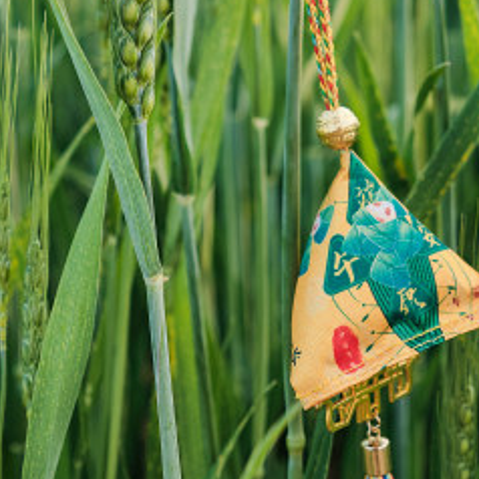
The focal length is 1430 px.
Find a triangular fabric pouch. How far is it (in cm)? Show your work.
Location: (375, 290)
Endpoints: (323, 403), (407, 210)
Apparent size = √((407 - 323)² + (403 - 210)²) = 210 px
Actual size ≈ 6.2 cm
Depth = focal length × actual size / apparent size = 1430 × 6.2 / 210 = 42.2 cm
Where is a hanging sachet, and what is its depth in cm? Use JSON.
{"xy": [369, 361], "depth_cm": 41.3}
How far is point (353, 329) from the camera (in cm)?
41.5
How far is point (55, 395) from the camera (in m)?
0.44
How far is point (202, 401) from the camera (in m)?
0.53
